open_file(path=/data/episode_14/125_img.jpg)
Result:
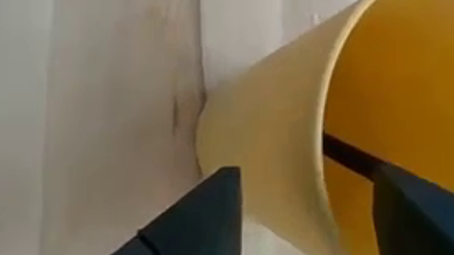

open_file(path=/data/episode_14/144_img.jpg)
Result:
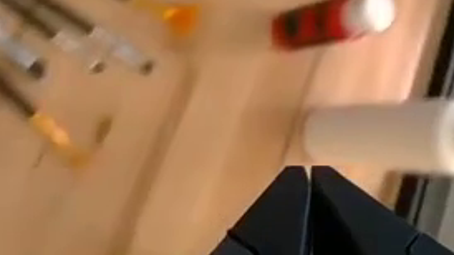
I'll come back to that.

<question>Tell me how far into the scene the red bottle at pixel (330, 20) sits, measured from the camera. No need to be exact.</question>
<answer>The depth is 362 mm.</answer>
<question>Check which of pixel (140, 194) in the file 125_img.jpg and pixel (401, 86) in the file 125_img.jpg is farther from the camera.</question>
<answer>Pixel (140, 194) in the file 125_img.jpg is farther.</answer>
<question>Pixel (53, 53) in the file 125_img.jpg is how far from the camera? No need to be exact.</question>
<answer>It's 184 mm away.</answer>
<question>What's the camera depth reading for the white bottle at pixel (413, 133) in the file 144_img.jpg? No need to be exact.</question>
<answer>The camera is 338 mm from the white bottle at pixel (413, 133) in the file 144_img.jpg.</answer>
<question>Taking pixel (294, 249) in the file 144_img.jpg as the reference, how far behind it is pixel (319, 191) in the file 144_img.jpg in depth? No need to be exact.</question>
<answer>It's 21 mm farther away.</answer>
